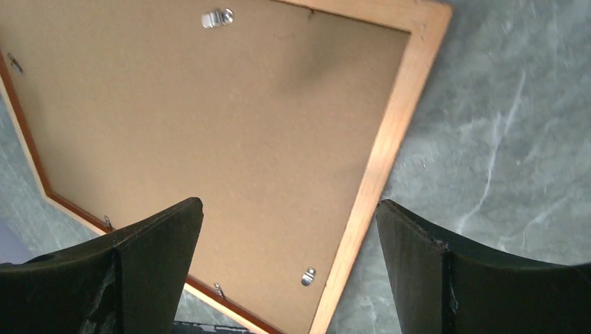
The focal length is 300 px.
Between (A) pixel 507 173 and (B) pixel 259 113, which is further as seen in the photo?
(B) pixel 259 113

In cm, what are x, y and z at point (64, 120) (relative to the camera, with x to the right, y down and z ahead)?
(-26.5, -5.1, 33.5)

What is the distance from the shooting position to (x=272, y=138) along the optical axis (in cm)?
22.4

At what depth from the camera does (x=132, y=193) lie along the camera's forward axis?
1.109 ft

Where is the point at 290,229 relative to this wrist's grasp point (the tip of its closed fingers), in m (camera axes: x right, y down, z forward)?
(-0.003, 0.035, 0.106)

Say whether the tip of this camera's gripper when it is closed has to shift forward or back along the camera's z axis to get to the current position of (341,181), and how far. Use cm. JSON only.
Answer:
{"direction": "forward", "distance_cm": 5.9}

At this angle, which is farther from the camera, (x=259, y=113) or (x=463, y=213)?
(x=259, y=113)

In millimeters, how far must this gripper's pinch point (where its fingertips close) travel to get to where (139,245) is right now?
73

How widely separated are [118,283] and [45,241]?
672 millimetres

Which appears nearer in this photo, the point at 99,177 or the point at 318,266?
the point at 318,266

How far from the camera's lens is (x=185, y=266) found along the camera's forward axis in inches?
4.97

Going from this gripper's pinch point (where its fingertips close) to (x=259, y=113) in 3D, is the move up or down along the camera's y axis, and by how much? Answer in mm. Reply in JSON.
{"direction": "up", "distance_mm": 57}

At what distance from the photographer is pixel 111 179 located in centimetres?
34.6

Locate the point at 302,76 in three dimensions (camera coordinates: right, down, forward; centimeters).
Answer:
(0.1, -5.6, 19.0)

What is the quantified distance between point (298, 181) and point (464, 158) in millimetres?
113

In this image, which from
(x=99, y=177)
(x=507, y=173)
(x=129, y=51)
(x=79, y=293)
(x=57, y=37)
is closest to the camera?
(x=79, y=293)

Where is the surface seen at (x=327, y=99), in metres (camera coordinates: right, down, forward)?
(0.016, -0.041, 0.188)

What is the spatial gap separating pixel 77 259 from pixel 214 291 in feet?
1.012

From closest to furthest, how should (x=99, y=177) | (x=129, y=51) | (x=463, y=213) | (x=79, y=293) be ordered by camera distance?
1. (x=79, y=293)
2. (x=463, y=213)
3. (x=129, y=51)
4. (x=99, y=177)

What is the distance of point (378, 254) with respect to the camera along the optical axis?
0.230 m

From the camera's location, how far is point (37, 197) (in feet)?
1.612

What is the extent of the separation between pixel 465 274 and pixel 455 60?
12.3 centimetres

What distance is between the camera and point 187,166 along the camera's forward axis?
0.282 m

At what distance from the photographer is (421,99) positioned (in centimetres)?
16.9

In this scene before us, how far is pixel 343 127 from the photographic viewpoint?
19.1cm

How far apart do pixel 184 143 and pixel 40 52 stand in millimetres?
190

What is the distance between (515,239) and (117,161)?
1.189 feet
